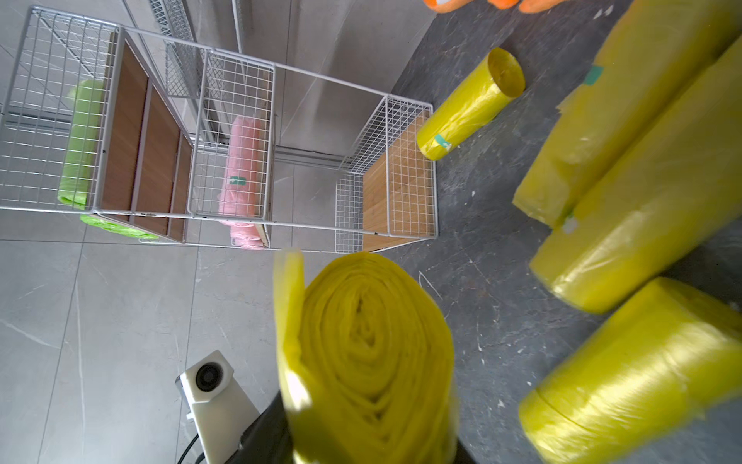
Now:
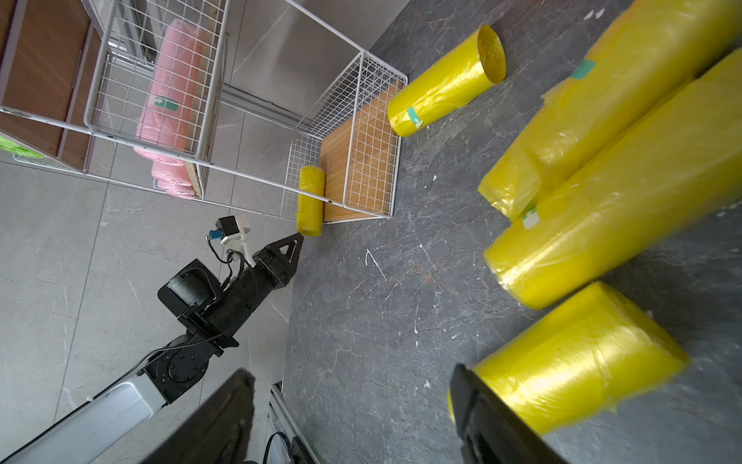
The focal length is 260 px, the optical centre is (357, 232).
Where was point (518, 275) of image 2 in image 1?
[567, 282]
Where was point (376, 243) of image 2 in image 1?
[427, 264]
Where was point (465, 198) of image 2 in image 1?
[507, 208]
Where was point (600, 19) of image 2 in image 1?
[610, 15]
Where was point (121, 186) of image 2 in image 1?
[208, 247]
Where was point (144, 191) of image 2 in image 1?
[224, 248]
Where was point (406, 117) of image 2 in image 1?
[435, 144]
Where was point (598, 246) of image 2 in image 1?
[645, 242]
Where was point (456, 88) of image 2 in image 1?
[477, 110]
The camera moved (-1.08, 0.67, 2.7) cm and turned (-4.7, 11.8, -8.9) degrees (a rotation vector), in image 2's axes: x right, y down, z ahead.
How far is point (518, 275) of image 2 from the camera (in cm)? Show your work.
In image 1: (567, 282)
Lens distortion: small
With the camera's turn undone = (567, 282) rotated by (4.7, -11.8, 8.9) degrees = (481, 279)
Parallax in x = 481 - 518 = -37 px
Pixels from centre = 481 - 357 = 124 px
Depth = (focal length * move right - pixels from centre * move ahead) / parallax = (260 * (-1.08) - 124 * 2.7) / (-37) = (-280.8 - 334.8) / (-37) = -615.6 / (-37) = 16.6 cm
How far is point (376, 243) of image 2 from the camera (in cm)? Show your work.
In image 1: (427, 264)
Lens distortion: small
With the camera's turn undone = (427, 264) rotated by (4.7, -11.8, 8.9) degrees = (368, 248)
Parallax in x = 368 - 376 = -8 px, too small to triangulate
Depth by eye ~ 39.6 cm
